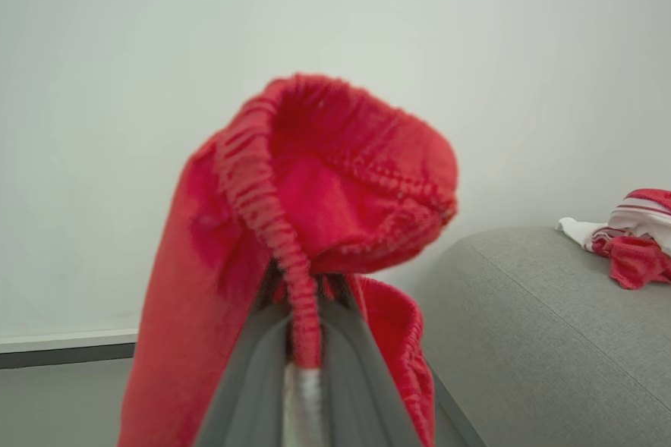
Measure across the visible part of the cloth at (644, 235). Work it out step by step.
True span: about 12.3 cm
Edge pixels: (640, 189), (648, 282)
Apparent span = sqrt((648 - 640)^2 + (282 - 189)^2) = 93 px
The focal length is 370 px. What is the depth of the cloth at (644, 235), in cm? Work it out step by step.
Depth = focal length * true span / apparent span = 370 * 12.3 / 93 = 48.9 cm
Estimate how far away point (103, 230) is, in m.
0.619
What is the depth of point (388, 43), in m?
0.588
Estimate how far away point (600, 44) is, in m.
0.677
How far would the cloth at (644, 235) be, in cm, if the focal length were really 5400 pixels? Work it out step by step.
Depth = focal length * true span / apparent span = 5400 * 12.3 / 93 = 714.2 cm
